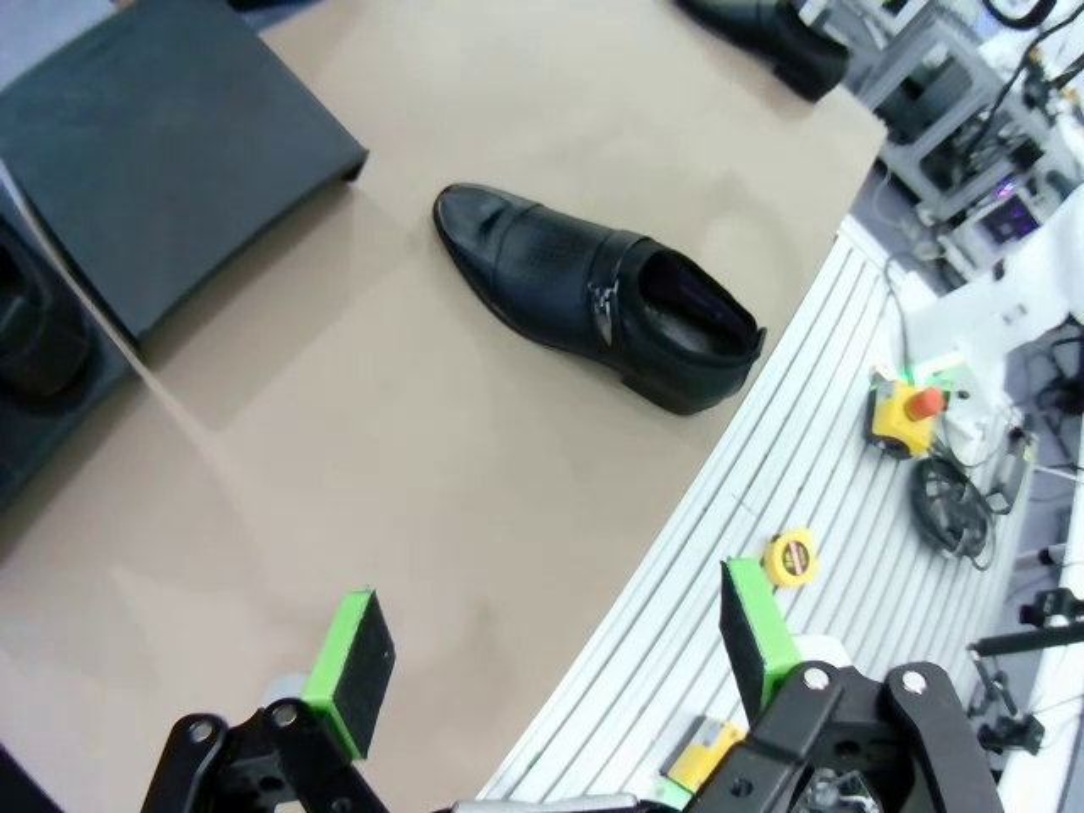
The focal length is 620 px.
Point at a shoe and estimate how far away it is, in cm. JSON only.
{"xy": [612, 297], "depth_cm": 41.5}
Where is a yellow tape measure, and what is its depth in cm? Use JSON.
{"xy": [791, 558], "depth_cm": 61.9}
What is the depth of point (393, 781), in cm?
34.5
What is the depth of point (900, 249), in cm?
202.3
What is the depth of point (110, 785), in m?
0.281
